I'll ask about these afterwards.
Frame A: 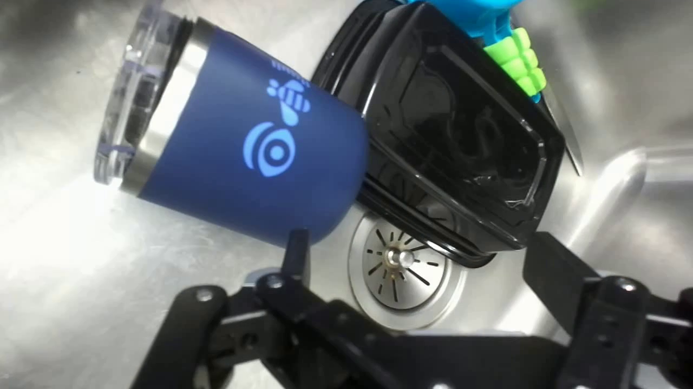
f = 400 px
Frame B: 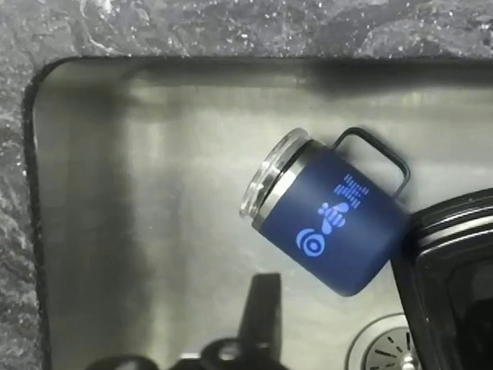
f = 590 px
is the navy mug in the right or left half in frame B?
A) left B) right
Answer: B)
